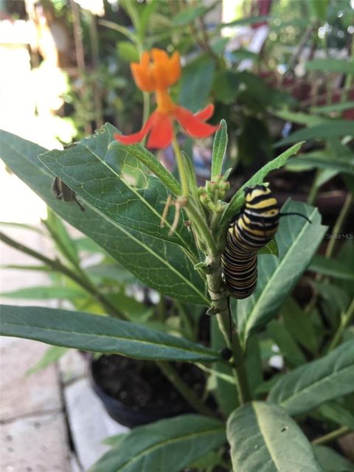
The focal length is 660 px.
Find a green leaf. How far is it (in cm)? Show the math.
Pixel: (115, 186)
Opposite edges: (51, 150), (192, 243)
Span in the image = sqrt((192 - 51)^2 + (243 - 150)^2) = 169 px
Physical span: about 5.7 cm
Distance from the camera = focal length * physical span / span in the image = 660 * 5.7 / 169 = 22.3 cm
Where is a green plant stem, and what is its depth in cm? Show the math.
Pixel: (226, 325)
Opposite edges: (209, 256), (247, 400)
Span in the image = sqrt((247 - 209)^2 + (400 - 256)^2) = 149 px
Physical span: about 5.6 cm
Distance from the camera = focal length * physical span / span in the image = 660 * 5.6 / 149 = 24.8 cm
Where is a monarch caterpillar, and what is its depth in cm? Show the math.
Pixel: (249, 240)
Opposite edges: (231, 296), (265, 186)
Span in the image = sqrt((265 - 231)^2 + (296 - 186)^2) = 115 px
Physical span: about 3.5 cm
Distance from the camera = focal length * physical span / span in the image = 660 * 3.5 / 115 = 20.1 cm
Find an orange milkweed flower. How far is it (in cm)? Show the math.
Pixel: (166, 109)
Opposite edges: (150, 51), (170, 143)
Span in the image = sqrt((170 - 150)^2 + (143 - 51)^2) = 94 px
Physical span: about 2.7 cm
Distance from the camera = focal length * physical span / span in the image = 660 * 2.7 / 94 = 19.0 cm
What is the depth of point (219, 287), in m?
0.229
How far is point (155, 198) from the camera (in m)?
0.224
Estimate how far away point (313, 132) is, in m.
0.360
